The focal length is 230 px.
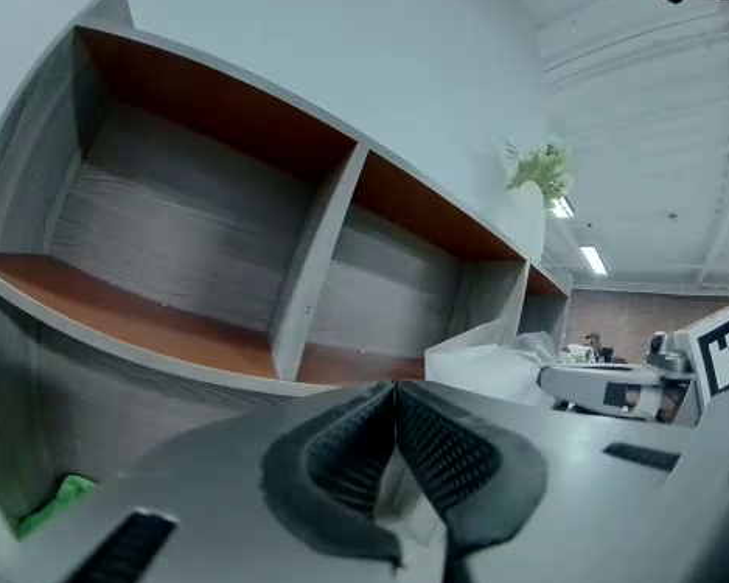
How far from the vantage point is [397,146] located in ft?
1.117

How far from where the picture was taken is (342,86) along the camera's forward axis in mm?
287

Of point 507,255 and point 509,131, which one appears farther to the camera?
point 509,131

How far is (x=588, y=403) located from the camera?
13.1 centimetres

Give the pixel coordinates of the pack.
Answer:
[491,358]

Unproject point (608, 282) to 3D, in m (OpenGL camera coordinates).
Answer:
(4.994, 0.082, -3.363)

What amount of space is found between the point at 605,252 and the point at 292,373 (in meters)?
5.044

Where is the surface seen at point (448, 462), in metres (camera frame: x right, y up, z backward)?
(0.027, -0.059, -0.068)

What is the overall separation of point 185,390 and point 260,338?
123 mm

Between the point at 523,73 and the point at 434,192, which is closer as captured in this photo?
the point at 434,192

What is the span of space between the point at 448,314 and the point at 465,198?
0.781 feet

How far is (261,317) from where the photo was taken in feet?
0.932

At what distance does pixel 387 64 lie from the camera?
1.027 feet

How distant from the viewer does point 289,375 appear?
17.4 cm

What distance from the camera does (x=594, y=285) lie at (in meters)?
3.576

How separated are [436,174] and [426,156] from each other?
0.038 m

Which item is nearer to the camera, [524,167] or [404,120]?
[404,120]

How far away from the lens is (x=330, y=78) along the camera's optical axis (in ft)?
0.909
